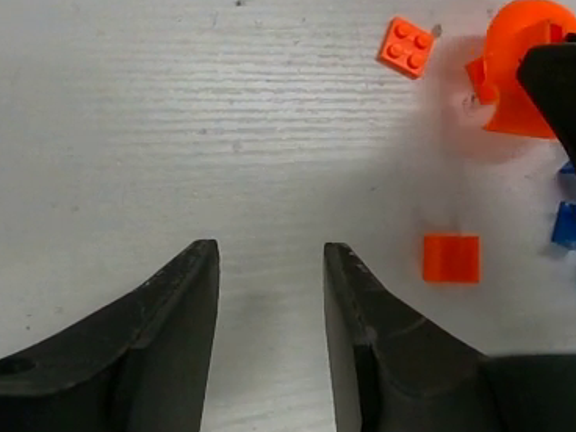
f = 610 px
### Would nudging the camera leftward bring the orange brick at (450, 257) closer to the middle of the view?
no

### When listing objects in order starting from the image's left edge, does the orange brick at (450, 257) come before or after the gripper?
after

